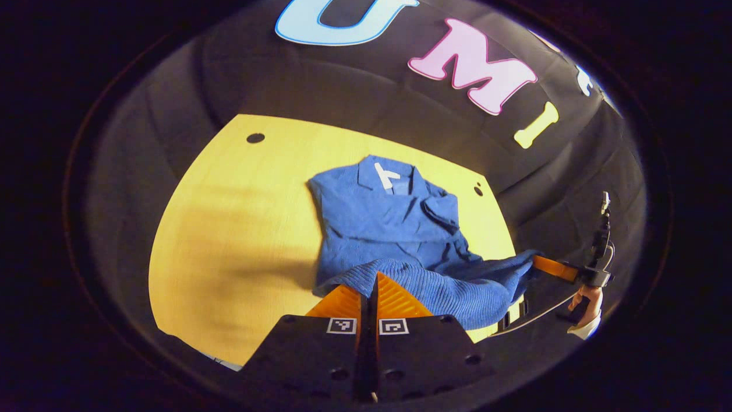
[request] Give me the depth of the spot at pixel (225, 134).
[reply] around 43.9 centimeters
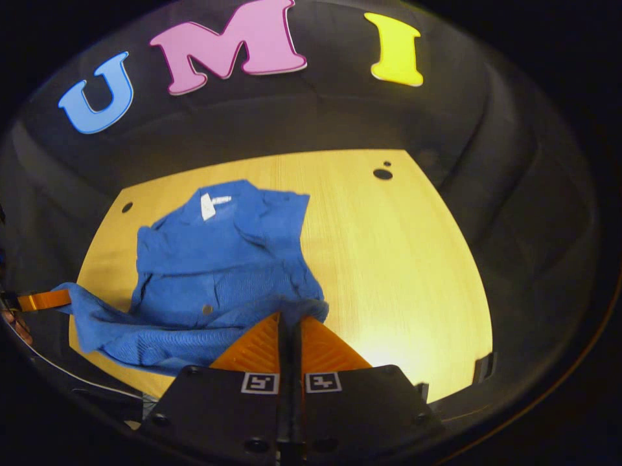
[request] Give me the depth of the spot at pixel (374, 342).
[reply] around 27.9 centimeters
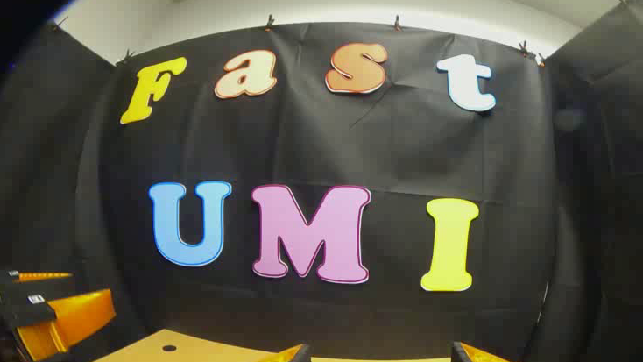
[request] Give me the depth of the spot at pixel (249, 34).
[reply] around 103.9 centimeters
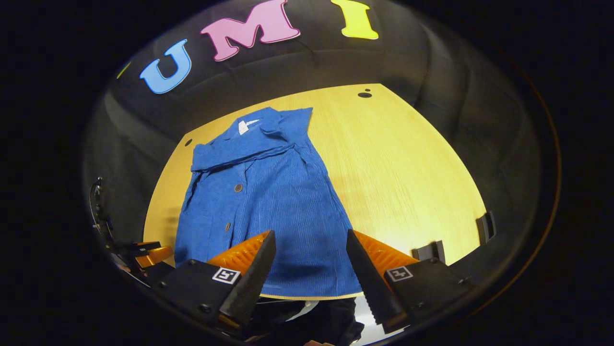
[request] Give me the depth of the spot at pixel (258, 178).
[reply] around 29.6 centimeters
